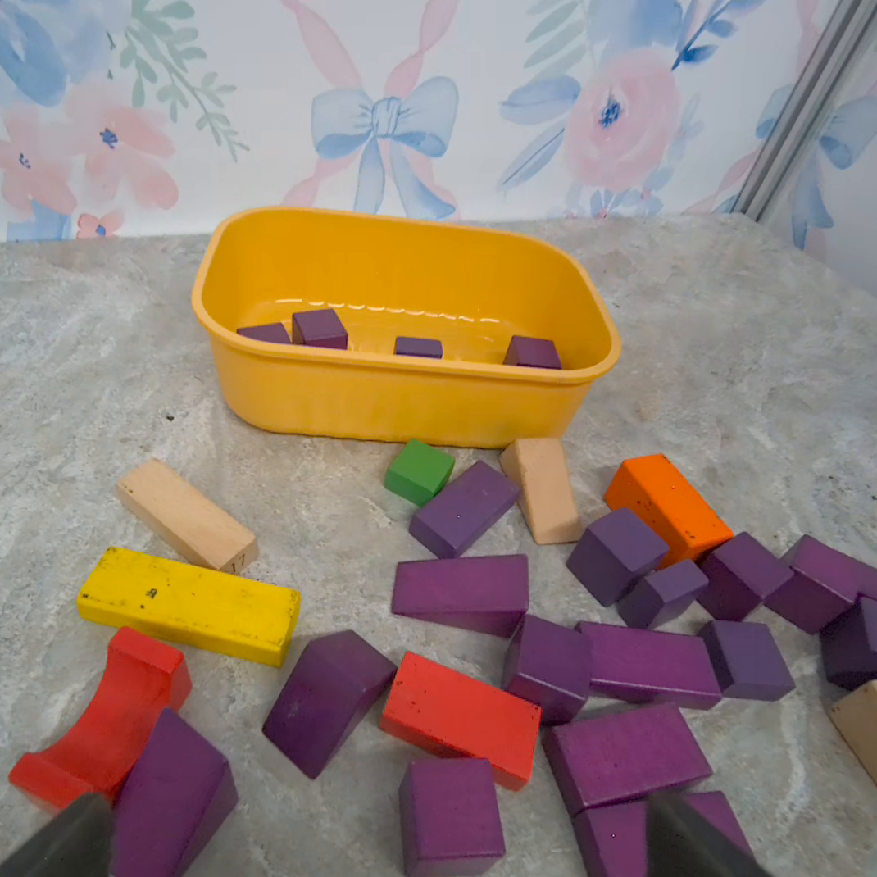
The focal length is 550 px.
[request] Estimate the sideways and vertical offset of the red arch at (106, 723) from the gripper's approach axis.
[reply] 102 mm left and 74 mm down
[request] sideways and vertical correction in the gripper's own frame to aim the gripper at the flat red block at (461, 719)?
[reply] 32 mm right and 83 mm down
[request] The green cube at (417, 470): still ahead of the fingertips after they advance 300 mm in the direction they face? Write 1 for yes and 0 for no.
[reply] 0
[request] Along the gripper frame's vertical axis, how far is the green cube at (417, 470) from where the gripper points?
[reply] 37 mm down
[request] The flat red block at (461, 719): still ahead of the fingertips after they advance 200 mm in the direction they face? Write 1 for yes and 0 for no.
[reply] 0
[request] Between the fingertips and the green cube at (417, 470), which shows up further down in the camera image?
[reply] the fingertips
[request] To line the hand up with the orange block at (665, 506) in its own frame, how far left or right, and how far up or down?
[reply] 149 mm right and 45 mm down
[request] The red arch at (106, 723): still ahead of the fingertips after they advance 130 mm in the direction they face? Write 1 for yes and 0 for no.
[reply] 0
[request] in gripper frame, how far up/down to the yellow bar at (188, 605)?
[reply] 56 mm down
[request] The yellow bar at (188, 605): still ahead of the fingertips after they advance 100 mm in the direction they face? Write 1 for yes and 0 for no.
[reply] 1
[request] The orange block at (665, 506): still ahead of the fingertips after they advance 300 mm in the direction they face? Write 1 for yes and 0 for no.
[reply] 0
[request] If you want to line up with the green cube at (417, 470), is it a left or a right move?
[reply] right
